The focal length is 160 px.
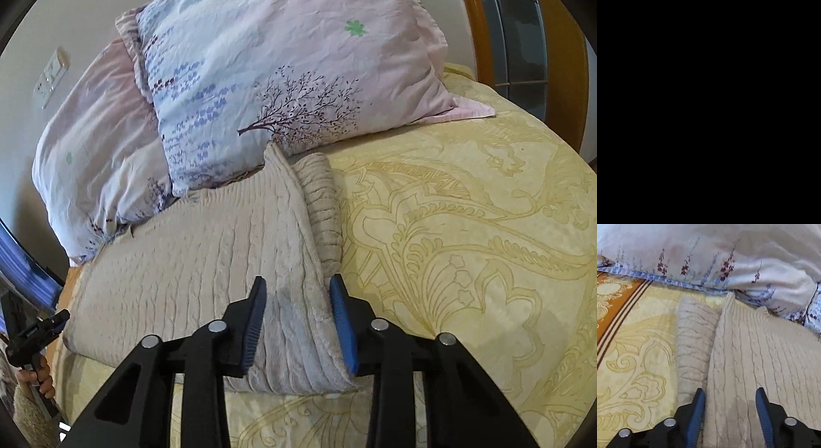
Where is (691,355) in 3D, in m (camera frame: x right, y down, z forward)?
(-0.017, 0.018, 0.148)

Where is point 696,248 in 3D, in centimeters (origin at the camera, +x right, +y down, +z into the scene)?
(-2.2, -12.8, 20.5)

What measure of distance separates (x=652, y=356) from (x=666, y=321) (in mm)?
58

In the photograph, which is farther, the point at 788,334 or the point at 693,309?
the point at 788,334

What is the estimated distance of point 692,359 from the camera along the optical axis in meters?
0.14

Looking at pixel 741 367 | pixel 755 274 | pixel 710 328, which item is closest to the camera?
pixel 741 367

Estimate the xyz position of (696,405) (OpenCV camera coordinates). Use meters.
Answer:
(-0.009, 0.044, 0.095)

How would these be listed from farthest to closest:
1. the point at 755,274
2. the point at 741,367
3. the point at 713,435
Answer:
the point at 755,274
the point at 741,367
the point at 713,435

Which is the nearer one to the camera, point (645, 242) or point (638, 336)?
point (638, 336)

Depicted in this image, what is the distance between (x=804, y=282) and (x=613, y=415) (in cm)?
37.1

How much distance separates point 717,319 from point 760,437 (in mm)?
145

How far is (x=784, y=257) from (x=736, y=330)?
7.10 inches

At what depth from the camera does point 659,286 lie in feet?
0.81

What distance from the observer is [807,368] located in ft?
0.63

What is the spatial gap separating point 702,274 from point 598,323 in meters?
0.17

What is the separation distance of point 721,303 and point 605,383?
21.3 centimetres

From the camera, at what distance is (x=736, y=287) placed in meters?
0.27

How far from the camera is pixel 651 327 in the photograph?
18.1cm

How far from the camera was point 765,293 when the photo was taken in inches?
10.69

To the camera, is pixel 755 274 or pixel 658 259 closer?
pixel 658 259

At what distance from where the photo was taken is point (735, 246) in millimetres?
215

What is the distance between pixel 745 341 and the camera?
18.8cm

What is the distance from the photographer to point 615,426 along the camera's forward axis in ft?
0.31
